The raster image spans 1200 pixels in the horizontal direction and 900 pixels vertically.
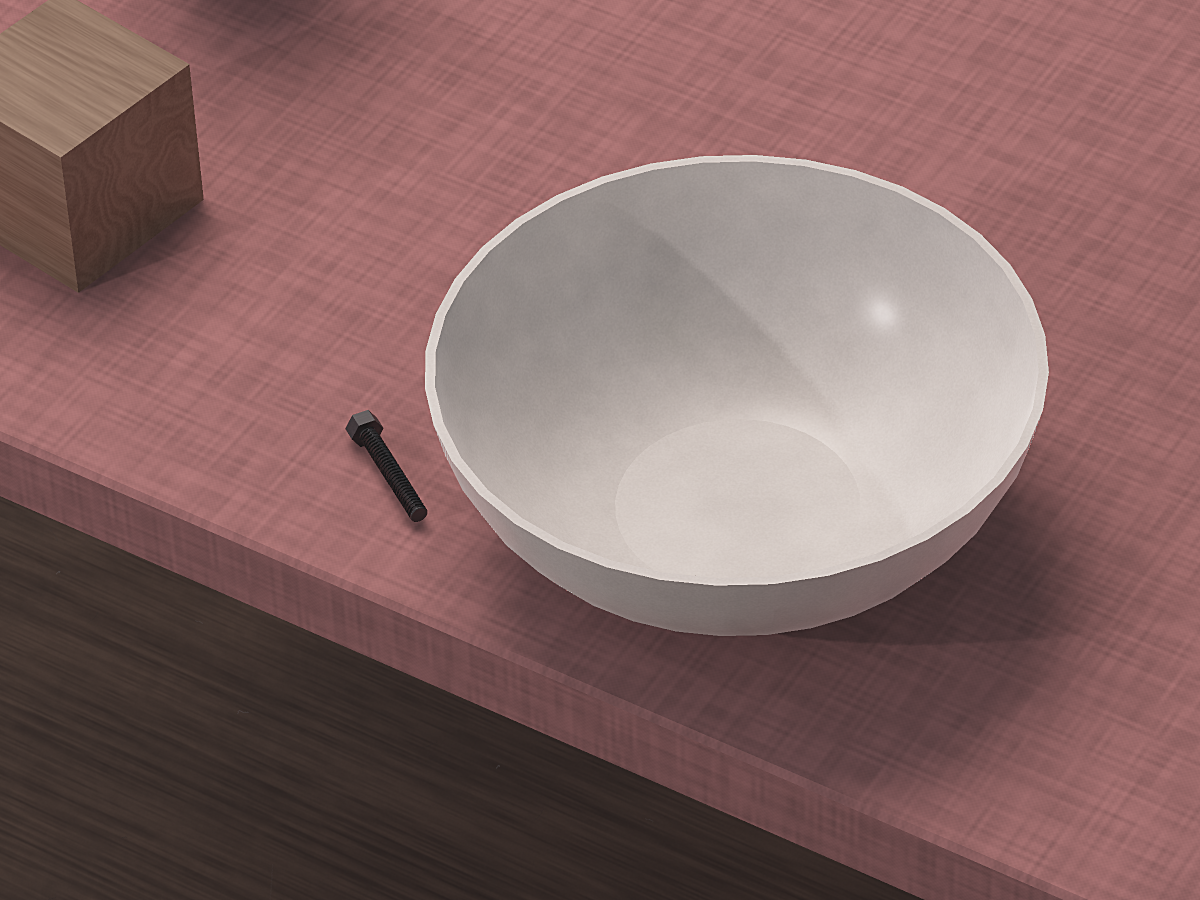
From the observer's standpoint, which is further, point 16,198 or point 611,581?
point 16,198

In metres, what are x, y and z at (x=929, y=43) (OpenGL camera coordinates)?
(0.110, 0.136, -1.773)

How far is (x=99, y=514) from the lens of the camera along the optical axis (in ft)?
5.406

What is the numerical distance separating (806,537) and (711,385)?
0.070 m

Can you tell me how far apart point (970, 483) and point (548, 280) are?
0.483 feet

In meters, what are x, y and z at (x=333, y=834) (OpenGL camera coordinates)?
(-0.122, -0.176, -2.427)

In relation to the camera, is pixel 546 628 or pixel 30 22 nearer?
pixel 546 628

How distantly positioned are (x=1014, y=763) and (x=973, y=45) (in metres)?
0.322

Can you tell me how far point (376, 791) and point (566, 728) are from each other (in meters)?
0.868

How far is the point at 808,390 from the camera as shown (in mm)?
1645

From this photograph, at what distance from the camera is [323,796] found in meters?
2.444

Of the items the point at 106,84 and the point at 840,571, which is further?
the point at 106,84

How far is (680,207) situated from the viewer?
1.643 metres

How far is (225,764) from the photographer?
2459 mm

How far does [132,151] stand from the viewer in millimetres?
1684

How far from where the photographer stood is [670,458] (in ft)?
5.346

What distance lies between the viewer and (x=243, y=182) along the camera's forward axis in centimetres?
173.2
